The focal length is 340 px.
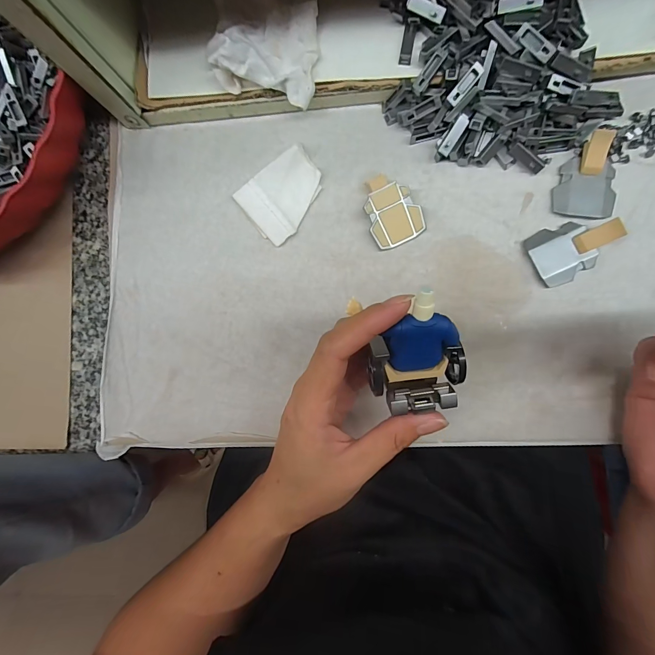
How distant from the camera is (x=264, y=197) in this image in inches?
9.20

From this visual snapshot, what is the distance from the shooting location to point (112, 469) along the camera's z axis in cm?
61.5

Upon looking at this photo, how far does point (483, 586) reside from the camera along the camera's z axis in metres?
0.250

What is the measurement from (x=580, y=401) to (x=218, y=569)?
0.243 m

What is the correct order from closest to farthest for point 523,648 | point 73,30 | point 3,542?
1. point 73,30
2. point 523,648
3. point 3,542

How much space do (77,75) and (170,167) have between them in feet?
0.213

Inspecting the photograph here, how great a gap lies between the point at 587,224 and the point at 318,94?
189 millimetres

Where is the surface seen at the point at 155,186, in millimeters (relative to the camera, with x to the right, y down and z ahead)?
(-125, -102, 245)

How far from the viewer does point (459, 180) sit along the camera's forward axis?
22.1 cm

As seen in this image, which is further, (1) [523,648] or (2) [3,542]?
(2) [3,542]

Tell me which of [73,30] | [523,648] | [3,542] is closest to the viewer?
[73,30]

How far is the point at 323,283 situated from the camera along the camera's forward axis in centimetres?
23.1

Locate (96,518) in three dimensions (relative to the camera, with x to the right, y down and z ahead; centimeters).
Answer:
(-39.7, 32.7, 57.9)

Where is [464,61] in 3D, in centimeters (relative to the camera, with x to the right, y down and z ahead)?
(8.1, -15.7, 20.0)

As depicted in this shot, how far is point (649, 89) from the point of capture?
0.680 feet

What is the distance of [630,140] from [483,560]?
0.311 meters

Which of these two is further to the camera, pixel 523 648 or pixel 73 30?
pixel 523 648

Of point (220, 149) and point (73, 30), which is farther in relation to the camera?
point (220, 149)

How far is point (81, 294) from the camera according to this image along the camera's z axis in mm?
248

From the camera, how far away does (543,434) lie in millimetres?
208

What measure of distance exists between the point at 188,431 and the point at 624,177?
327mm

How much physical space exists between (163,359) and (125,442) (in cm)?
6.5

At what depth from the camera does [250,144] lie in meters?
0.240
